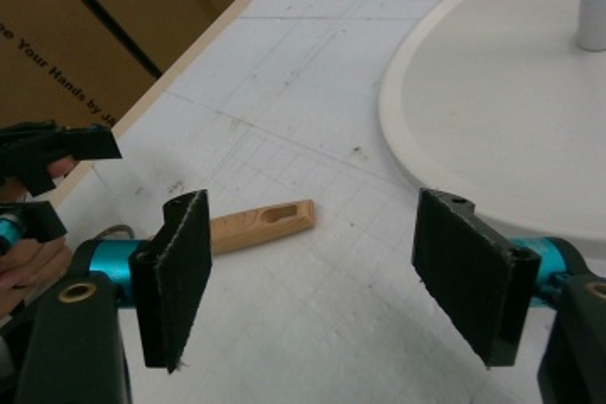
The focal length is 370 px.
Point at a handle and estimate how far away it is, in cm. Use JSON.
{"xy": [259, 227], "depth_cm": 20.9}
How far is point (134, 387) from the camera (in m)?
0.210
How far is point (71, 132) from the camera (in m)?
0.264
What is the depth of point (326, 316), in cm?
17.3
